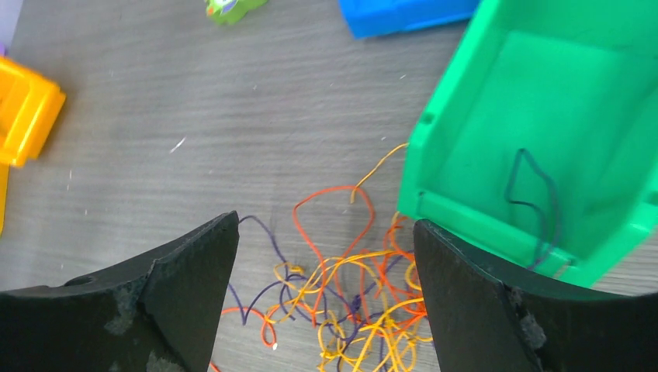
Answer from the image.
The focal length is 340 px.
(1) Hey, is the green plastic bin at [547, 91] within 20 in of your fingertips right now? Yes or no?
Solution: Yes.
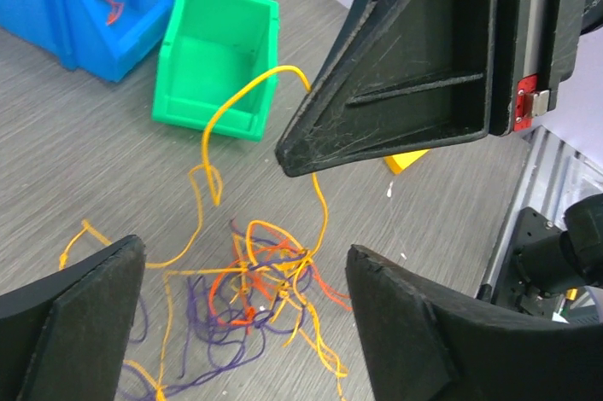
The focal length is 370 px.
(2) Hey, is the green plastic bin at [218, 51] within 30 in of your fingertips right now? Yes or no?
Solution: Yes.
